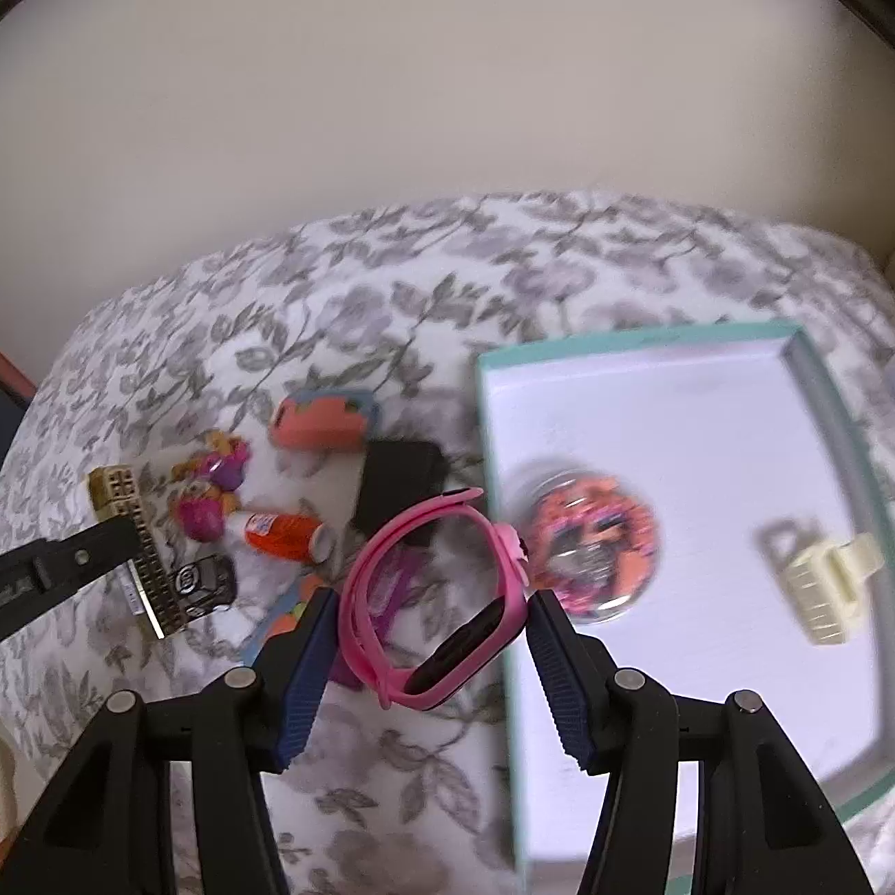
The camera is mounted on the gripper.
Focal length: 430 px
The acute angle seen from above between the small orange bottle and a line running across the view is 12°.
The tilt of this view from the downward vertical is 32°.
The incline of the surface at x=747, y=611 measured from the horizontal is 0°.
